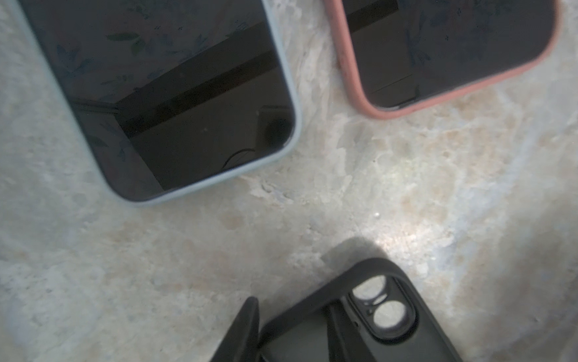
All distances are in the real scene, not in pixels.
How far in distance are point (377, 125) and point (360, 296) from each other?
7.0 centimetres

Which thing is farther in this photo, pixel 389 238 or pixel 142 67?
pixel 389 238

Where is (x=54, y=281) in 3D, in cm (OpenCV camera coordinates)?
(-9.7, 3.9, 9.3)

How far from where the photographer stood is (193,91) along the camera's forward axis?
73 mm

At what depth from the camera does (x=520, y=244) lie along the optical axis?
9.9 cm

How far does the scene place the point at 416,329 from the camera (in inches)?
3.98

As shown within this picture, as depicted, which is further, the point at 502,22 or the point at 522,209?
the point at 522,209

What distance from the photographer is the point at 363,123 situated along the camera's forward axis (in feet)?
0.286

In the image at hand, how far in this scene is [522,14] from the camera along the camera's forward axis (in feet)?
0.240

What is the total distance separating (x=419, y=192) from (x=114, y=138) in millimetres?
116

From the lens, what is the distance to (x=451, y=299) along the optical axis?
10.2 cm

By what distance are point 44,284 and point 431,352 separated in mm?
174

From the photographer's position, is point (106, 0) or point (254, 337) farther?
point (254, 337)

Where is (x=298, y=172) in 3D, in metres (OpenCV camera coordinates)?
(0.004, -0.003, 0.089)

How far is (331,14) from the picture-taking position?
0.247 feet

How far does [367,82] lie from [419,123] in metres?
0.030

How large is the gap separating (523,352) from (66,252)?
21.5cm

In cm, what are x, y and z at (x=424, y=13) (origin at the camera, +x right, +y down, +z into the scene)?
(4.5, -5.2, 7.2)

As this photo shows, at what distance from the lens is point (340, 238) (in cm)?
9.5

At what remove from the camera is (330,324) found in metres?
0.086

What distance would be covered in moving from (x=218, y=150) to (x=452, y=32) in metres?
0.087
